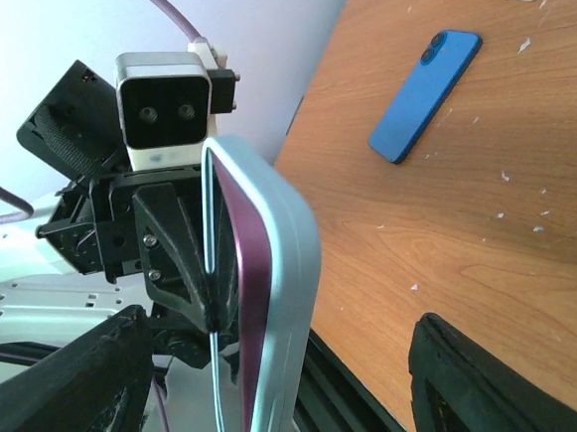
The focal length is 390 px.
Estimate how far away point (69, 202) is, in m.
0.321
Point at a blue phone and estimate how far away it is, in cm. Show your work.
Position in the image: (426, 94)
Opposite edges: (380, 154), (464, 32)
Apparent size = √((464 − 380)² + (154 − 32)²) = 148 px
Actual size ≈ 14.6 cm
Distance = focal length × actual size / apparent size = 390 × 14.6 / 148 = 38.5 cm
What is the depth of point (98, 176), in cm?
21.0
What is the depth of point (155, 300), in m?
0.209
